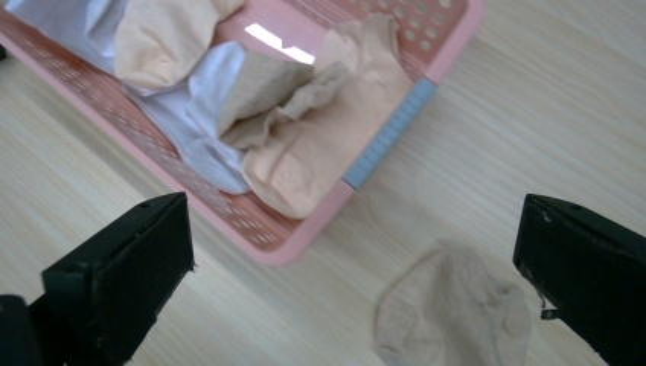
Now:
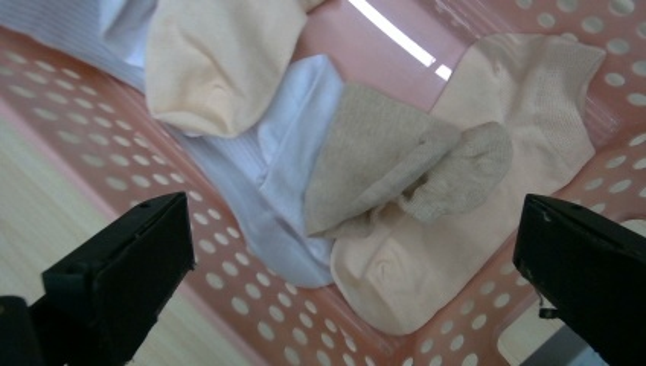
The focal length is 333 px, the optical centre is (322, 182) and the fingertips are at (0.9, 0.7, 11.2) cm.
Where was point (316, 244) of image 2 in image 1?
[229, 153]
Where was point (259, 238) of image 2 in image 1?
[192, 157]
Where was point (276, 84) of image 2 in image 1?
[201, 54]
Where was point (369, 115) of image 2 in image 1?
[261, 68]
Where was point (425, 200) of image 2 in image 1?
[292, 104]
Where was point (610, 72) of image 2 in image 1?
[405, 30]
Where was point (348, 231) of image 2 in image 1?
[250, 139]
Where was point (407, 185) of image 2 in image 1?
[281, 100]
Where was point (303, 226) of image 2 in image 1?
[217, 133]
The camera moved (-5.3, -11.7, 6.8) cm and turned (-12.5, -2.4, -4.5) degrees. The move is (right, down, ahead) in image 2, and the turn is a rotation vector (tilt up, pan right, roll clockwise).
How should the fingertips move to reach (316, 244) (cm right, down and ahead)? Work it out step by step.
Match in image 1: (229, 153)
Lens distortion: small
Corrected for the turn = (229, 153) rotated by (12.5, 2.4, 4.5) degrees = (246, 71)
Shift in y = 71 - 244 = -173 px
Pixels from centre = 71 - 182 = -111 px
Depth = (focal length * move down - pixels from centre * move ahead) / shift = (333 * (-11.7) - (-111) * 6.8) / (-173) = (-3896.1 - (-754.8)) / (-173) = -3141.3 / (-173) = 18.2 cm
Right of the camera = (x - centre x) * depth / focal length = (316 - 322) * 18.2 / 333 = -0.3 cm
Down from the camera = (y - centre y) * depth / focal length = (244 - 182) * 18.2 / 333 = 3.4 cm
From the fingertips = (right, down, depth) - fingertips = (-0.3, 3.4, 18.2) - (0.9, 0.7, 11.2) = (-1.2, 2.7, 7.0) cm
Would the fingertips close on that exact spot? no
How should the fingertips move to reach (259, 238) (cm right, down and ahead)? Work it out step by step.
Match in image 1: (192, 157)
Lens distortion: small
Corrected for the turn = (192, 157) rotated by (12.5, 2.4, 4.5) degrees = (208, 72)
Shift in y = 72 - 238 = -166 px
Pixels from centre = 72 - 182 = -110 px
Depth = (focal length * move down - pixels from centre * move ahead) / shift = (333 * (-11.7) - (-110) * 6.8) / (-166) = (-3896.1 - (-748)) / (-166) = -3148.1 / (-166) = 19.0 cm
Right of the camera = (x - centre x) * depth / focal length = (259 - 322) * 19.0 / 333 = -3.6 cm
Down from the camera = (y - centre y) * depth / focal length = (238 - 182) * 19.0 / 333 = 3.2 cm
From the fingertips = (right, down, depth) - fingertips = (-3.6, 3.2, 19.0) - (0.9, 0.7, 11.2) = (-4.5, 2.5, 7.8) cm
Would the fingertips close on that exact spot? no
